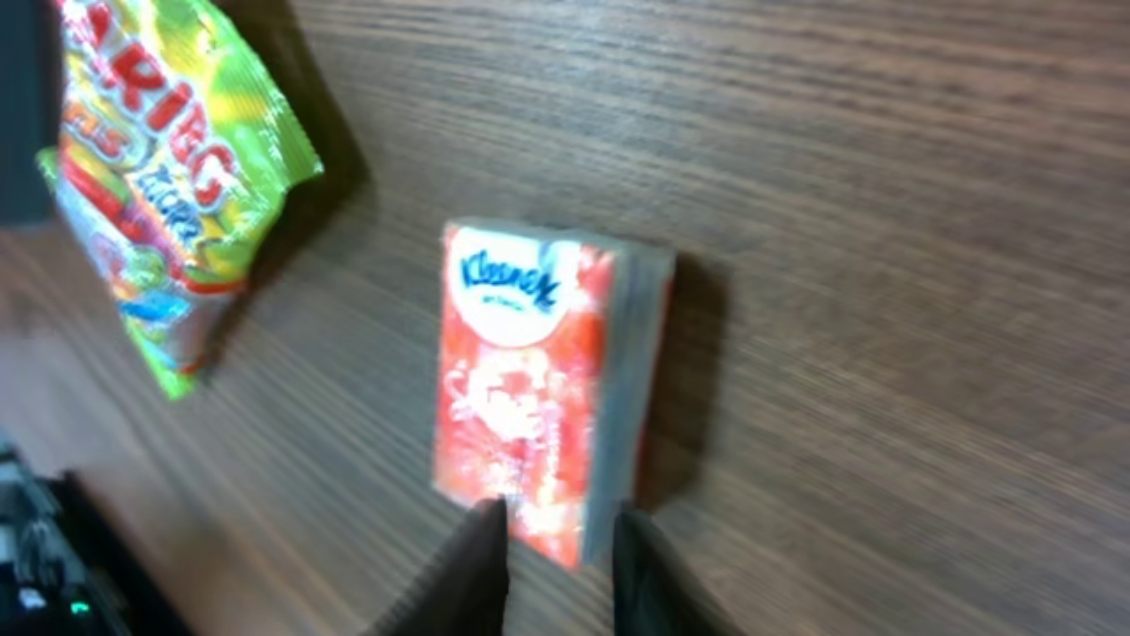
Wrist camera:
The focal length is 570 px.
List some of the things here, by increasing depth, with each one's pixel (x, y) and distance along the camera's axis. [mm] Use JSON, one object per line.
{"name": "red Kleenex tissue pack", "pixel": [549, 345], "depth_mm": 114}
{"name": "green candy bag", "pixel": [177, 152], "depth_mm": 199}

